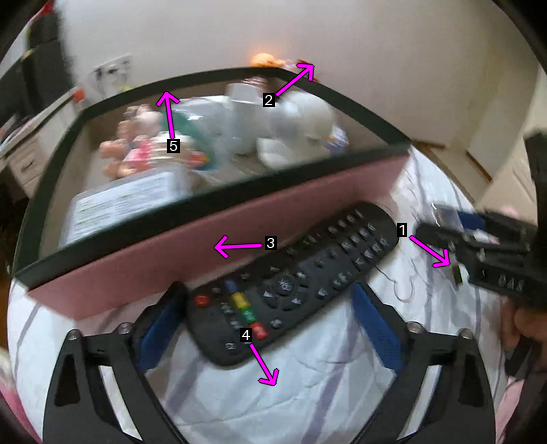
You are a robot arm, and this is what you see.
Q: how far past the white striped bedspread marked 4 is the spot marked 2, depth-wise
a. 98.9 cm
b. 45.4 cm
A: a.
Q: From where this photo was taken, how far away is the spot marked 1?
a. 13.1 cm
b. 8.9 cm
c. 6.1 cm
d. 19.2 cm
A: a.
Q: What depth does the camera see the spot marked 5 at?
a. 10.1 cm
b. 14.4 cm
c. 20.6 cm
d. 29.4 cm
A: c.
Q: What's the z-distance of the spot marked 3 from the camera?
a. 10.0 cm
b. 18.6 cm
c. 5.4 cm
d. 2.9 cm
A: a.
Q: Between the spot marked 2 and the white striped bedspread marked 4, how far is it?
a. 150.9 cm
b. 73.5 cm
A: a.
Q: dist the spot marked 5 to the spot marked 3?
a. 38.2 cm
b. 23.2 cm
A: b.
